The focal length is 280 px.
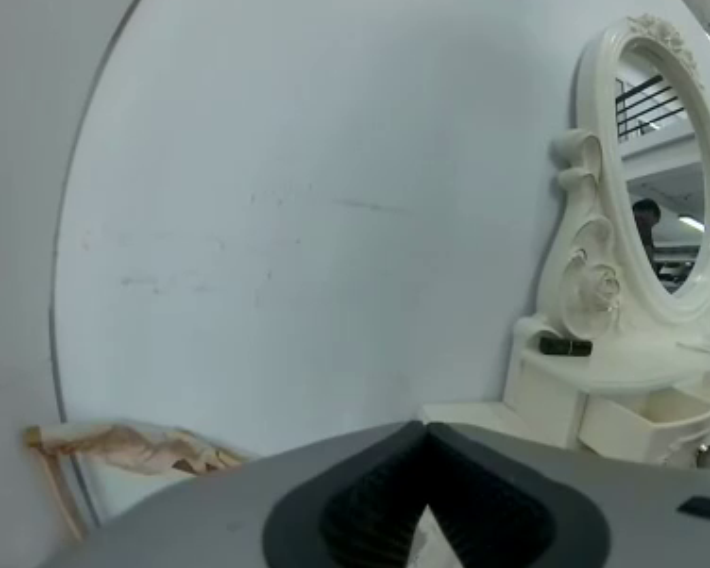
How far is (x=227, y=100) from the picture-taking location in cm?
33.2

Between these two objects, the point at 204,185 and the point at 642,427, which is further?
the point at 204,185

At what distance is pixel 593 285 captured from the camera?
29.9 centimetres

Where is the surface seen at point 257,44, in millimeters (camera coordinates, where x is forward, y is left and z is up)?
(326, 151, 324)

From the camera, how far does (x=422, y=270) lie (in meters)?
0.35

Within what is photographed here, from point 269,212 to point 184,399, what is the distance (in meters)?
0.27

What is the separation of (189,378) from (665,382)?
0.57 m

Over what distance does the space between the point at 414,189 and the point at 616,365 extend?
347 mm

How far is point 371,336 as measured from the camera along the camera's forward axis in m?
0.35

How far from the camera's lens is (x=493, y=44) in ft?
1.08

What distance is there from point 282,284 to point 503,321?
0.30m

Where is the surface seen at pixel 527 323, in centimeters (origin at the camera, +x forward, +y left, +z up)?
(33.2, -22.9, -5.5)

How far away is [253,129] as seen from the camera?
0.34 m

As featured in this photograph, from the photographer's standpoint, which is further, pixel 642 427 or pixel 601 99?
pixel 601 99

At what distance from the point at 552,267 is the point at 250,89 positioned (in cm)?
47.1

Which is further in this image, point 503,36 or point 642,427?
point 503,36

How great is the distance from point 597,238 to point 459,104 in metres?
0.28

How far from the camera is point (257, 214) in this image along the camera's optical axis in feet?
1.13

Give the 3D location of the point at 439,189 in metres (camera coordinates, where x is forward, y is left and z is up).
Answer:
(0.346, -0.106, 0.124)

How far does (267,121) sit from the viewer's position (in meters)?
0.34

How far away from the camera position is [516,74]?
334 millimetres
